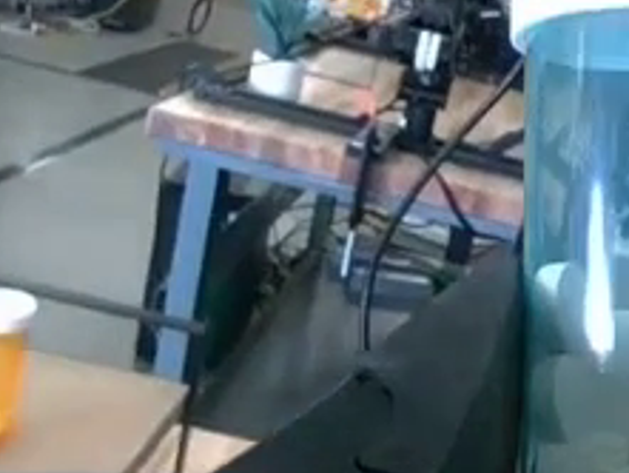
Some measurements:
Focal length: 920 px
Q: Please give distance of point (x=106, y=98) from point (x=317, y=380). In metres, please. Digits only.
A: 2.69
Q: Please give distance of point (x=550, y=15) from point (x=149, y=47). In metres, please. Digits only.
A: 5.75
Q: Please give distance of point (x=24, y=44) from point (x=12, y=272). In metres, please. Digits only.
A: 2.71
Q: depth of point (x=106, y=98) relative to point (x=317, y=380), how much more
In metres, please. Digits only.
A: 2.30
Q: Distance of point (x=550, y=15) from camera < 0.05 m?
A: No
